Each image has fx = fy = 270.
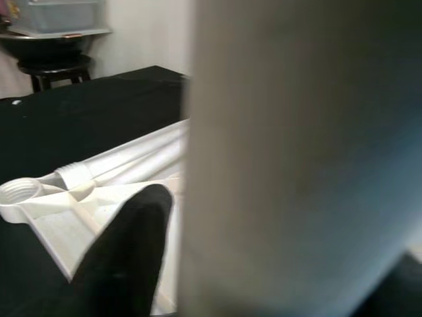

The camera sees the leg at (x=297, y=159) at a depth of 6cm.
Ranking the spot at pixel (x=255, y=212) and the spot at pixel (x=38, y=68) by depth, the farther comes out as the spot at pixel (x=38, y=68).
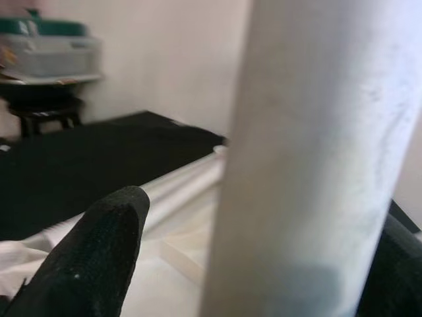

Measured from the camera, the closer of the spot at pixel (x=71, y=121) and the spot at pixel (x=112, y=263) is the spot at pixel (x=112, y=263).
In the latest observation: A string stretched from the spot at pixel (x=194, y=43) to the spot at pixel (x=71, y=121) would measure 47cm.
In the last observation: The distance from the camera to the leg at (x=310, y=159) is 4cm.
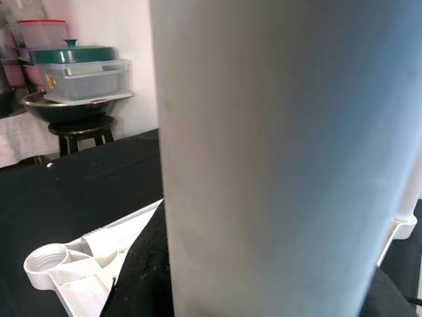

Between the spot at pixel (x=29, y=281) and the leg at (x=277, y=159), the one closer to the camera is the leg at (x=277, y=159).
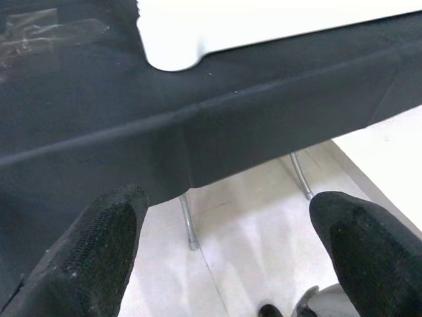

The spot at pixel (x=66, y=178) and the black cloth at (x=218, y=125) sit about 14cm from each other.
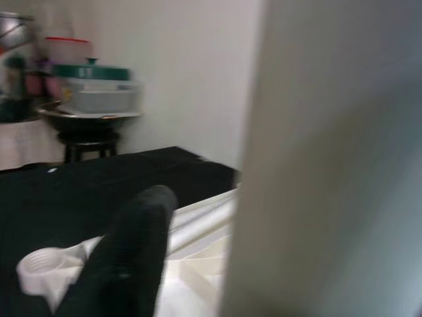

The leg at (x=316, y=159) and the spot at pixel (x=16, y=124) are 113cm apart.
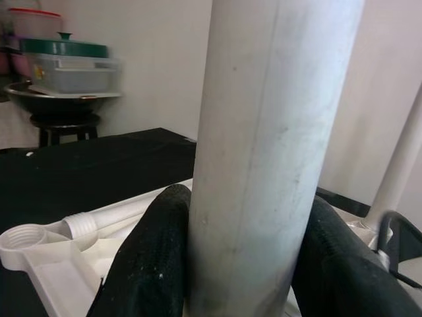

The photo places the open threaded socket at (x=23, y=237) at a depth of 32cm.
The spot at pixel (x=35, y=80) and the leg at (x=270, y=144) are 99cm apart.
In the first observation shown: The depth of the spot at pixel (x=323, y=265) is 6cm.
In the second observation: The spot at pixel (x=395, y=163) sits 5cm from the camera.
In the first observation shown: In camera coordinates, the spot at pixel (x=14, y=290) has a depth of 26cm.
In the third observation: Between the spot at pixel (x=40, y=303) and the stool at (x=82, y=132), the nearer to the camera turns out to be the spot at pixel (x=40, y=303).
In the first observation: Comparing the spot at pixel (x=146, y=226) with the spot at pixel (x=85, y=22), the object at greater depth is the spot at pixel (x=85, y=22).
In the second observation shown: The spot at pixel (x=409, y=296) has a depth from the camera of 6cm.
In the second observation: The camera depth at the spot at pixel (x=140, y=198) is 9cm.
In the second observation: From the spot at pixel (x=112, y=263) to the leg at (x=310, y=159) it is 5cm.
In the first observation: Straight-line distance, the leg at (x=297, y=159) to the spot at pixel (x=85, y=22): 94cm.
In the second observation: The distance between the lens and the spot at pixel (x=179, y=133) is 78cm.
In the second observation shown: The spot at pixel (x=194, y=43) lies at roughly 74cm from the camera.
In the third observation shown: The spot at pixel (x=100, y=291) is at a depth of 32cm.
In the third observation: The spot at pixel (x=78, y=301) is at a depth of 31cm.
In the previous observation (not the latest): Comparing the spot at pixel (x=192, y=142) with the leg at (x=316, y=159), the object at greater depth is the spot at pixel (x=192, y=142).
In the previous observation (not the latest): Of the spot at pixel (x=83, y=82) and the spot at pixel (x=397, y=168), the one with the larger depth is the spot at pixel (x=83, y=82).
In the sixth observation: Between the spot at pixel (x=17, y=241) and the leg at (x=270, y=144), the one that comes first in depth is the leg at (x=270, y=144).
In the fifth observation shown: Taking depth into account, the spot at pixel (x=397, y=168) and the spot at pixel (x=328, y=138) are 3cm apart.
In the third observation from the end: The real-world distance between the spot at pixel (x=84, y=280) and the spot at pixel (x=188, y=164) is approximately 22cm.
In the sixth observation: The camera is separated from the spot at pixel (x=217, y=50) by 6cm.
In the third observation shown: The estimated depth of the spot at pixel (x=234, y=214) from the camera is 5cm.
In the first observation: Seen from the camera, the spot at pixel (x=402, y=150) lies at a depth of 5cm.
